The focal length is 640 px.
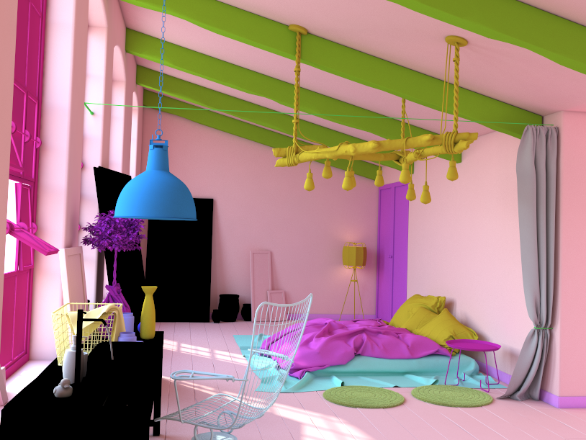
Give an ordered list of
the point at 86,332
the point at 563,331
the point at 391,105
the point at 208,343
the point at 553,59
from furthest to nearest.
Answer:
1. the point at 208,343
2. the point at 391,105
3. the point at 563,331
4. the point at 553,59
5. the point at 86,332

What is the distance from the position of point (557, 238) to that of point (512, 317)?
1248 millimetres

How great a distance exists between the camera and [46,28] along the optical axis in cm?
442

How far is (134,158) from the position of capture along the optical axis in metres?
10.5

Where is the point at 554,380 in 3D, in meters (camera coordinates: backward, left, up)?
(-6.38, -2.59, -1.59)

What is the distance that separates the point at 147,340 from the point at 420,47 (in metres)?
3.50

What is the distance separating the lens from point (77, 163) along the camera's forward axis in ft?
15.7

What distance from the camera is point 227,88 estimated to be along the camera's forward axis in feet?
31.2

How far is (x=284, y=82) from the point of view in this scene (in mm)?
8253

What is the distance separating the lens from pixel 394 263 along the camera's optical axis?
11286 mm

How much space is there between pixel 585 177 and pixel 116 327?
483 centimetres

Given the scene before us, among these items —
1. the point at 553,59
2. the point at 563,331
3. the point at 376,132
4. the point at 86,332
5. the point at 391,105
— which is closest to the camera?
the point at 86,332

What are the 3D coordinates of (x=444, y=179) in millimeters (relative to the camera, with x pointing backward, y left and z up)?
(-9203, -2185, 582)

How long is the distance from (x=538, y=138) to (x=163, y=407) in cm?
446

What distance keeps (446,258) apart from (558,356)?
2.87 m

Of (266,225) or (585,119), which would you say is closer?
(585,119)

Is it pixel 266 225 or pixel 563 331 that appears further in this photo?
pixel 266 225

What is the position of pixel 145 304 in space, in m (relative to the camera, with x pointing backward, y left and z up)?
(-4.72, 1.09, -0.63)

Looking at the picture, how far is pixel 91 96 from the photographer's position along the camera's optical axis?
20.3ft

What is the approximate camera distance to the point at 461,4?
4.38m

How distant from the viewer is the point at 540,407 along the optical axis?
6311mm

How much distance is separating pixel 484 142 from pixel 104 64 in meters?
4.65

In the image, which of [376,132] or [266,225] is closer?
[376,132]
